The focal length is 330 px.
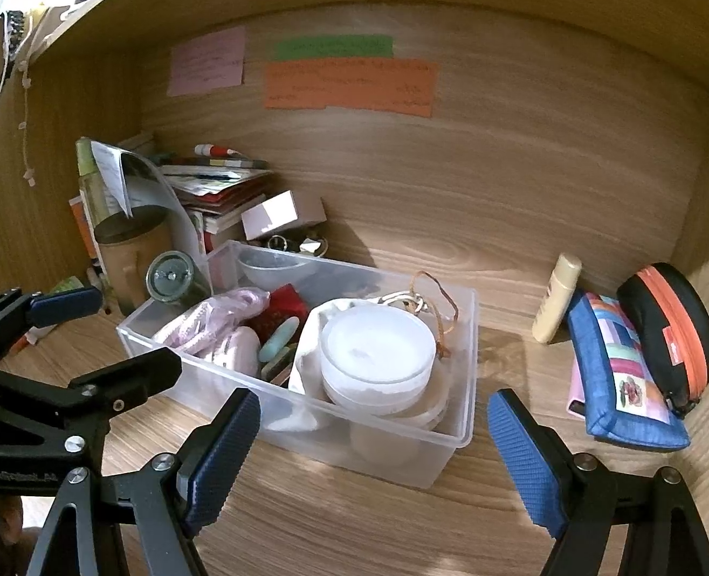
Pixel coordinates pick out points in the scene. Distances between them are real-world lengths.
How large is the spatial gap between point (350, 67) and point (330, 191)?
0.150 metres

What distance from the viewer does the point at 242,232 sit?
0.378 metres

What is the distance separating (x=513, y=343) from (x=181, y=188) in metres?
0.392

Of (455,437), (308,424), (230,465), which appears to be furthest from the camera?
(308,424)

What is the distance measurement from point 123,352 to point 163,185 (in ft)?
0.589

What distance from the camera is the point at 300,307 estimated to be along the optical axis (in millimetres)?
329

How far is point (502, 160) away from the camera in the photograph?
0.303 m

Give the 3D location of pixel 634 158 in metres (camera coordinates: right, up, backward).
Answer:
(0.288, 0.143, -0.236)

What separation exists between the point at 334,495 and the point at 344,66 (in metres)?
0.398

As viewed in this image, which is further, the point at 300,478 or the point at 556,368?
the point at 556,368

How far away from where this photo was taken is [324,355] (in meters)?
0.171

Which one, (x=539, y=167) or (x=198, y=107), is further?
(x=198, y=107)

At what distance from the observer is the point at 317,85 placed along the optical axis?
32.7cm

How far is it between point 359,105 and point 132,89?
1.289 ft

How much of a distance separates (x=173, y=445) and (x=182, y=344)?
8.4 cm

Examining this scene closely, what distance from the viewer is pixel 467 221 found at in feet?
1.144

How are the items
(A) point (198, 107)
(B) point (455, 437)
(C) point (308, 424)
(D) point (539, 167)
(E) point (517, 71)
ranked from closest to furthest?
(B) point (455, 437), (C) point (308, 424), (E) point (517, 71), (D) point (539, 167), (A) point (198, 107)

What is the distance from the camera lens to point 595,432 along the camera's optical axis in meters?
0.186

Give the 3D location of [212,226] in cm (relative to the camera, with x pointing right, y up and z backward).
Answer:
(-15.5, 6.8, -33.8)

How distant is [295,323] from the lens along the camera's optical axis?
0.306 meters

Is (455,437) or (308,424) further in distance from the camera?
(308,424)

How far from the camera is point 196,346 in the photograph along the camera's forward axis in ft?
0.691

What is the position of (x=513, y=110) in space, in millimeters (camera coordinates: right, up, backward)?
(155, 180, -272)
